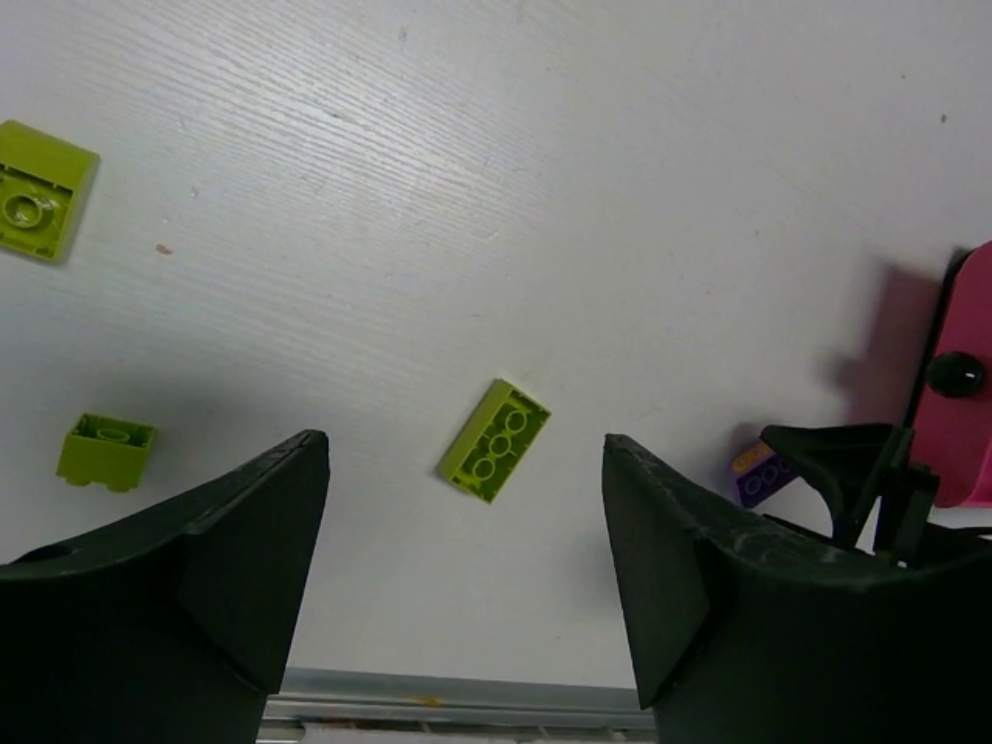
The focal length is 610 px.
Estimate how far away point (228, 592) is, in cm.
9.4
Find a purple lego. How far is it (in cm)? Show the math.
Location: (760, 471)
Opposite edges: (744, 452), (772, 493)
Span in the image = √((772 - 744)² + (493 - 452)²) = 50 px
Physical span ≈ 3.6 cm
Depth = focal length · physical span / span in the image = 610 · 3.6 / 50 = 43.9 cm
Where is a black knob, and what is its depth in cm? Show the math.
Location: (955, 375)
Opposite edges: (955, 352), (955, 397)
Span in the image = 397 - 352 = 45 px
Physical span ≈ 2.8 cm
Depth = focal length · physical span / span in the image = 610 · 2.8 / 45 = 38.0 cm
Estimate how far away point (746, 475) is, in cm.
42.5
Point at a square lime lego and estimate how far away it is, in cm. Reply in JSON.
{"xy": [104, 450], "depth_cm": 25.9}
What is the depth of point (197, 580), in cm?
8.4
